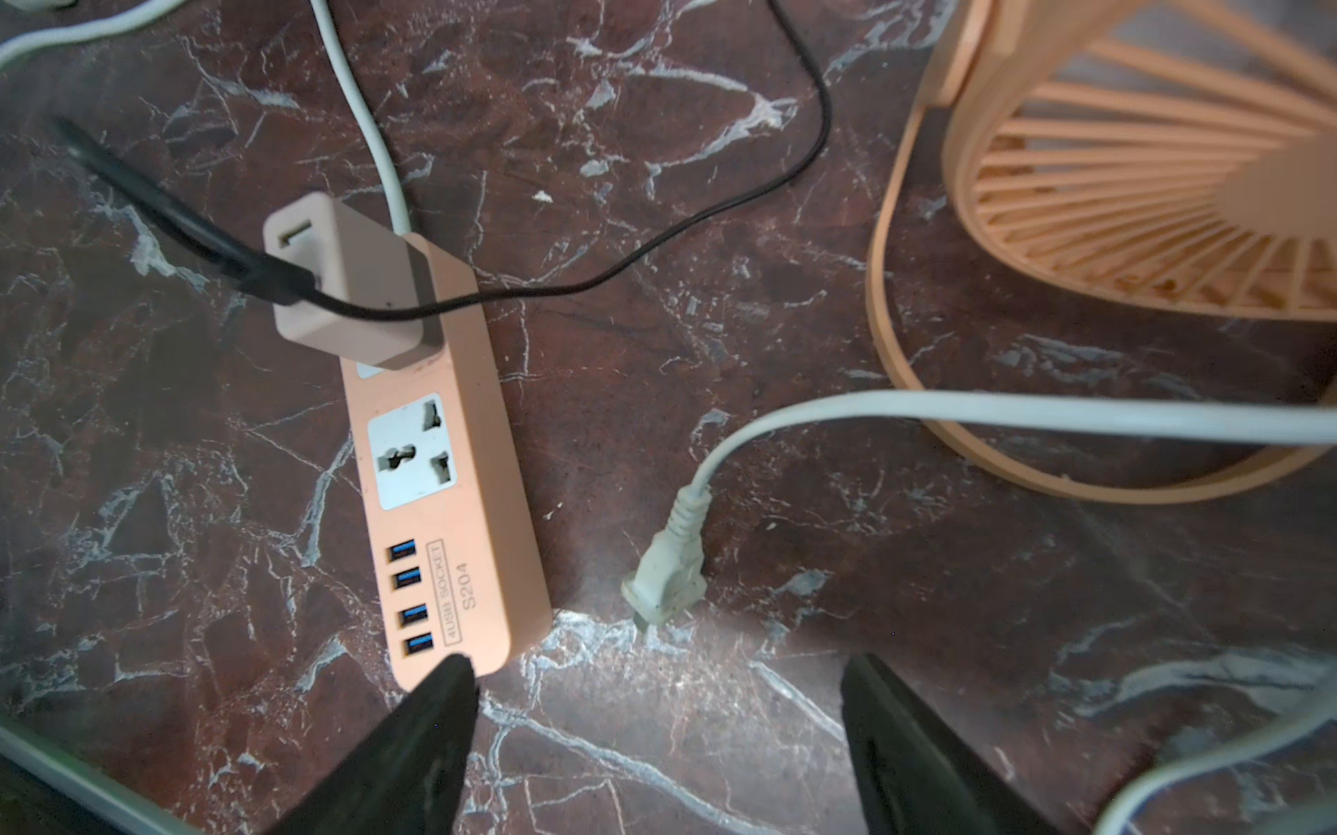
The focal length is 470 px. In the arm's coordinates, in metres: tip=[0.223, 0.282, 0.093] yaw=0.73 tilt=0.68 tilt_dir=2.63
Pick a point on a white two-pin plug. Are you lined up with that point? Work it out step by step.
White two-pin plug: at (669, 571)
Where the gripper would land if lowered vertically: (714, 599)
Gap right in the image ≈ -0.011 m
Gap up in the image ≈ 0.012 m
Image right, in the arm's axes = (cos(yaw), sin(yaw)) = (cos(0.73), sin(0.73)) = (0.745, 0.667)
Image up, in the arm's axes = (-sin(yaw), cos(yaw)) = (-0.667, 0.745)
Move = gap right × image right + gap up × image up = -0.011 × (0.745, 0.667) + 0.012 × (-0.667, 0.745) = (-0.016, 0.002) m
Goal = tip + move = (0.223, 0.282) + (-0.016, 0.002) = (0.207, 0.284) m
Distance to move = √((-0.016)² + 0.002²) = 0.016 m
Lined up (within 0.02 m)? 0.016 < 0.02, so yes
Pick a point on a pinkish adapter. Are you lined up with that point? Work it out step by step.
Pinkish adapter: at (347, 282)
Where the gripper would land if lowered vertically: (714, 599)
Gap right in the image ≈ -0.097 m
Gap up in the image ≈ 0.091 m
Image right, in the arm's axes = (cos(yaw), sin(yaw)) = (cos(0.73), sin(0.73)) = (0.745, 0.667)
Image up, in the arm's axes = (-sin(yaw), cos(yaw)) = (-0.667, 0.745)
Move = gap right × image right + gap up × image up = -0.097 × (0.745, 0.667) + 0.091 × (-0.667, 0.745) = (-0.133, 0.003) m
Goal = tip + move = (0.223, 0.282) + (-0.133, 0.003) = (0.090, 0.285) m
Distance to move = √((-0.133)² + 0.003²) = 0.133 m
Lined up (within 0.02 m)? 0.133 ≥ 0.02, so no
